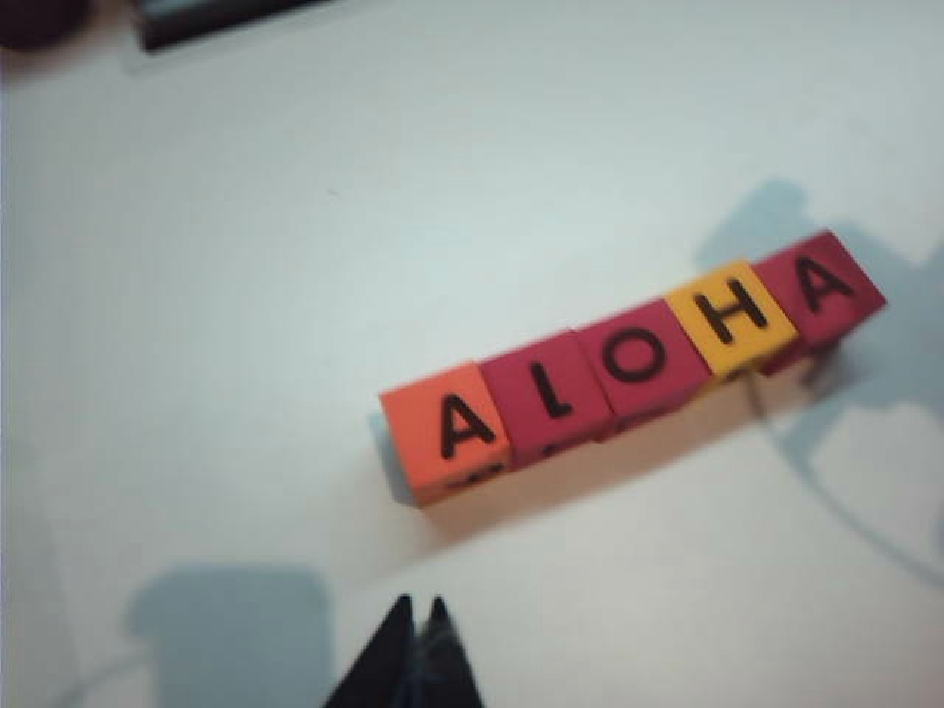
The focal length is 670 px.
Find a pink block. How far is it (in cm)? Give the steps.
Location: (828, 295)
Edges: (781, 251), (829, 346)
Size in the image = √((829 − 781)² + (346 − 251)²) = 106 px
Physical size ≈ 5.3 cm
Depth = focal length × physical size ÷ size in the image = 670 × 5.3 ÷ 106 = 33.5 cm
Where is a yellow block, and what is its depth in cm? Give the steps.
Location: (729, 316)
Edges: (705, 275), (759, 361)
Size in the image = √((759 − 705)² + (361 − 275)²) = 102 px
Physical size ≈ 5.0 cm
Depth = focal length × physical size ÷ size in the image = 670 × 5.0 ÷ 102 = 32.8 cm
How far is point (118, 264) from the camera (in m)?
0.403
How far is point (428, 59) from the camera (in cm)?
46.3
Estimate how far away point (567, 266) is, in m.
0.401
